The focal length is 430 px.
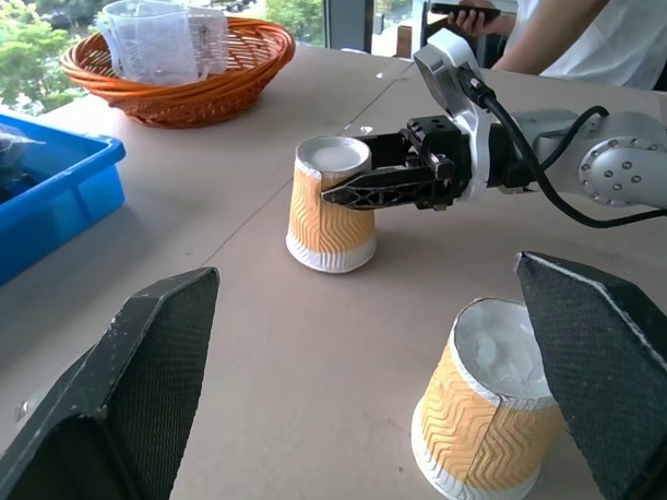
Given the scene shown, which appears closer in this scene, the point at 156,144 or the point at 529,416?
the point at 529,416

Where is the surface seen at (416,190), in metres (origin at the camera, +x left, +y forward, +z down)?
(-0.056, 0.292, -0.040)

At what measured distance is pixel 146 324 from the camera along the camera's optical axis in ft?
0.220

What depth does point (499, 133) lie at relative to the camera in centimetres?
28.4

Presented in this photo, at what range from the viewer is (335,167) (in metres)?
0.296

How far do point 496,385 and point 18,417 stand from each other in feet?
0.881

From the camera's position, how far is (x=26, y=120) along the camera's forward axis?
1.389 feet

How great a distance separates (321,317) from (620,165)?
22.0 cm

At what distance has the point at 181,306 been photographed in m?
0.079

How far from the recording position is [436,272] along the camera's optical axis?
0.330 metres

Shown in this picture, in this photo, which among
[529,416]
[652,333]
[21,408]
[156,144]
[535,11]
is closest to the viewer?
[652,333]

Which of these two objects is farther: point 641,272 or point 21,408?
point 641,272

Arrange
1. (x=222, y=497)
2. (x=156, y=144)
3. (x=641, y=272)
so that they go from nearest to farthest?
(x=222, y=497), (x=641, y=272), (x=156, y=144)

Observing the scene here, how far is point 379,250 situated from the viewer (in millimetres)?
351

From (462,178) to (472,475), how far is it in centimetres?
17.9

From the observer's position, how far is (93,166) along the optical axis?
359 millimetres

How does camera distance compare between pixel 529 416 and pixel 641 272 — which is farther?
pixel 641 272

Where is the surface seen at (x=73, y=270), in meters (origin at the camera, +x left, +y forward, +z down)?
(0.213, 0.345, 0.017)

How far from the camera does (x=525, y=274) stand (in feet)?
0.309

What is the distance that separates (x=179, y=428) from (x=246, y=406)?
188mm

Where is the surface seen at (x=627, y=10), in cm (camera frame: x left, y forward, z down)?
(-56.0, 81.9, -45.9)

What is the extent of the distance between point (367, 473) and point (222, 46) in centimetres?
50.6

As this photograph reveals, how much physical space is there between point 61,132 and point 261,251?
0.235 metres
